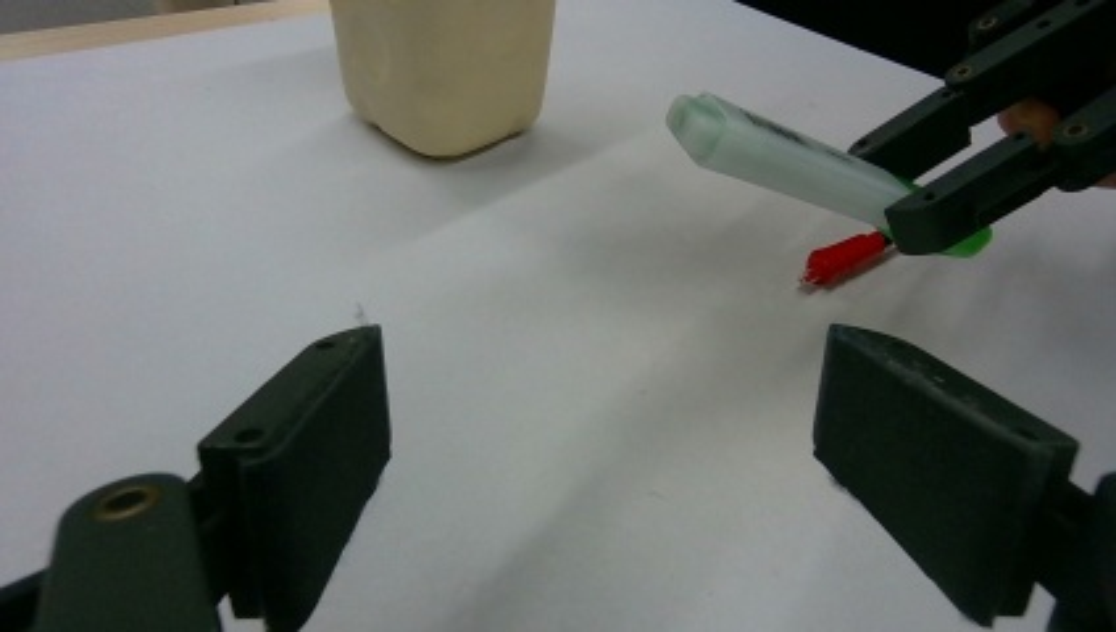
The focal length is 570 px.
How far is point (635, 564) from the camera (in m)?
0.152
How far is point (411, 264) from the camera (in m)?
0.225
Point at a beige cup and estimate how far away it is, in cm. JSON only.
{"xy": [443, 59], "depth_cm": 23.7}
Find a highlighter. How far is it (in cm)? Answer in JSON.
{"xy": [738, 143], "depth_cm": 15.2}
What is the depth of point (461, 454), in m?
0.169
